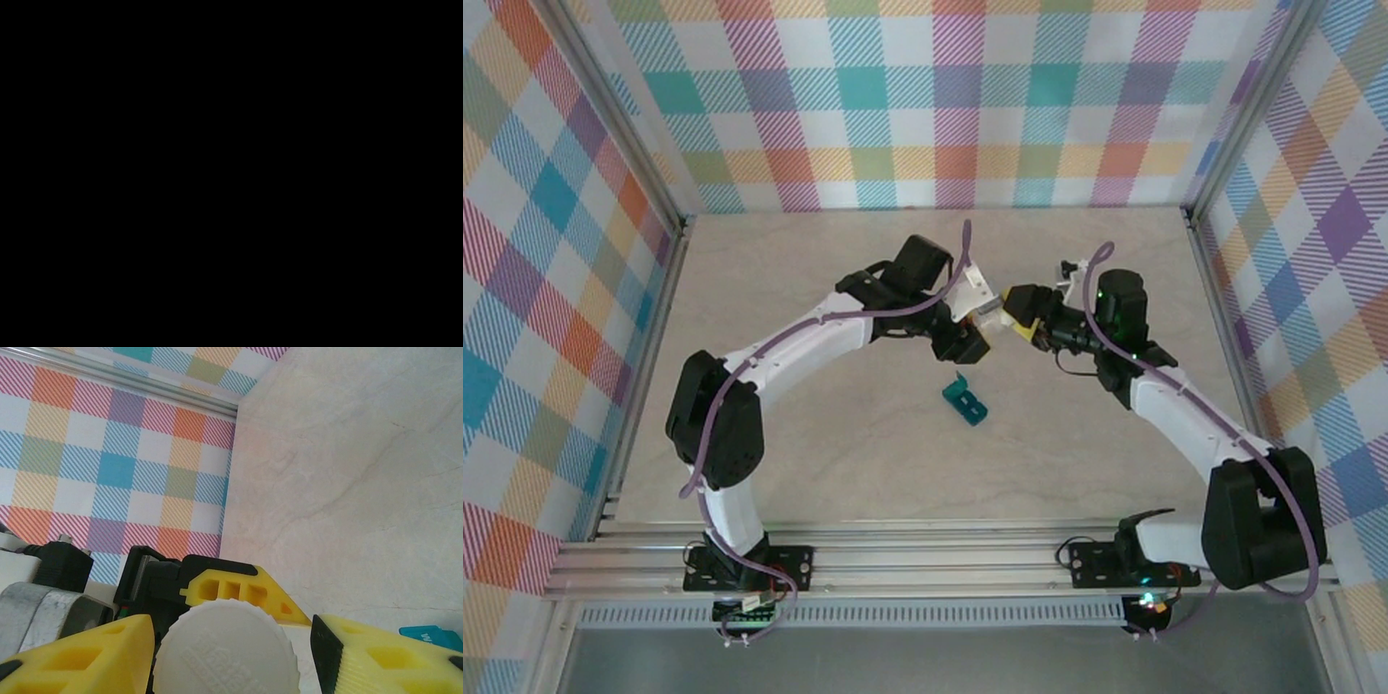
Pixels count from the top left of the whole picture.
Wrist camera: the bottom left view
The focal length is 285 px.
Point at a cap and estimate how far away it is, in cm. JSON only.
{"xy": [225, 654], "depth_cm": 8.1}
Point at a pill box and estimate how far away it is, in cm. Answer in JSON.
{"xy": [434, 637], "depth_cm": 21.1}
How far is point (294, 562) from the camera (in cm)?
44.7
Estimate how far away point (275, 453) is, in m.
0.557
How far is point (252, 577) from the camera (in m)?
0.143
